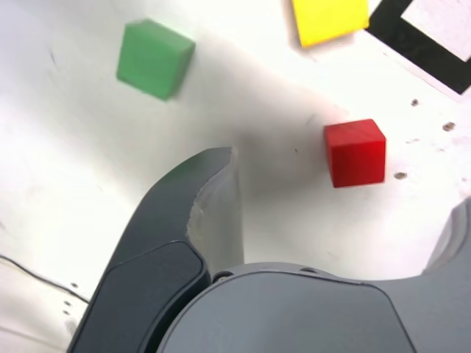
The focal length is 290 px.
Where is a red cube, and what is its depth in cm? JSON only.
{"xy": [355, 153], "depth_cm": 21.8}
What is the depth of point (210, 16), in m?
0.214
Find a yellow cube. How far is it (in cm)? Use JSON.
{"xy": [330, 20], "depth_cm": 17.2}
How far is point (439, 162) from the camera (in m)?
0.256
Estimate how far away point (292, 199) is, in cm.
29.8
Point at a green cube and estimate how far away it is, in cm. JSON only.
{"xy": [154, 58], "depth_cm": 19.6}
